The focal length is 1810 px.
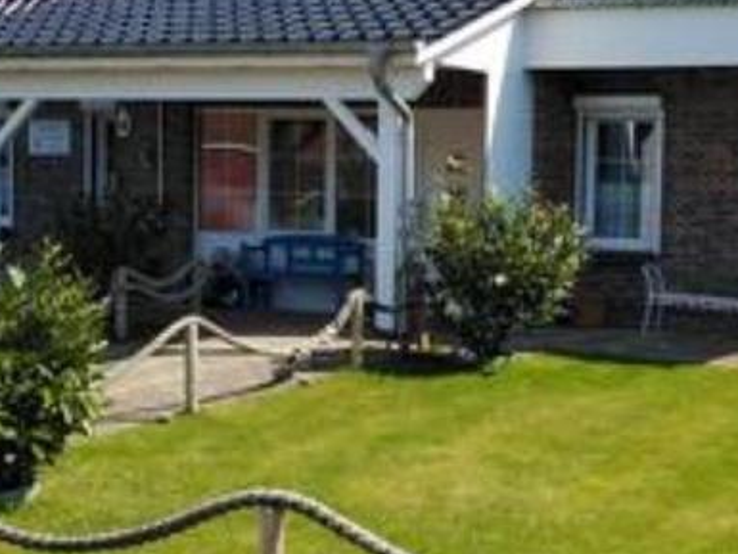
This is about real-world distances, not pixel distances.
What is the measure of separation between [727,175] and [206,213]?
614 centimetres

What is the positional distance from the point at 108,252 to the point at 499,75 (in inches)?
166

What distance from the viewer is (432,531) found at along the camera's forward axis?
937 cm

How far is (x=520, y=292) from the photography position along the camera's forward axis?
47.1 ft

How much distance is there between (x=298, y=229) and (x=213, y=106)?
1.71 m

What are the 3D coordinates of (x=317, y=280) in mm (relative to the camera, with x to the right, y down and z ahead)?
(-546, 41, 19241)

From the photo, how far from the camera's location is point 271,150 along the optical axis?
65.6ft

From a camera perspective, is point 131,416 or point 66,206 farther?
point 66,206

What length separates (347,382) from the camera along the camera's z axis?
46.0ft

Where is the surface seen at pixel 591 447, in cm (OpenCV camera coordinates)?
(144, 110, 1162)

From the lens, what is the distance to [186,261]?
20.1m

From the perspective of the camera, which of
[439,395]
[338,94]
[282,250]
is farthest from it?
[282,250]

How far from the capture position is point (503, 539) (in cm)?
921

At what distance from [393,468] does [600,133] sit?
8.05m

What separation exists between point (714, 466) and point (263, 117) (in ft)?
32.5

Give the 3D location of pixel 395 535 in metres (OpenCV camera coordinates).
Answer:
(0.14, 1.33, 9.30)

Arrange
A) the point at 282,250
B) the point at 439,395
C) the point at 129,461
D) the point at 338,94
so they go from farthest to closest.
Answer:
the point at 282,250, the point at 338,94, the point at 439,395, the point at 129,461

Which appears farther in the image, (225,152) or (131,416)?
(225,152)

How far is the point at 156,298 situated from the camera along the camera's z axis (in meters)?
17.6

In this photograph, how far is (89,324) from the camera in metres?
9.75

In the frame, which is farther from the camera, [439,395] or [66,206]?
[66,206]

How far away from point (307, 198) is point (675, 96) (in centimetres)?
441

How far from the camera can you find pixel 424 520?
9641mm
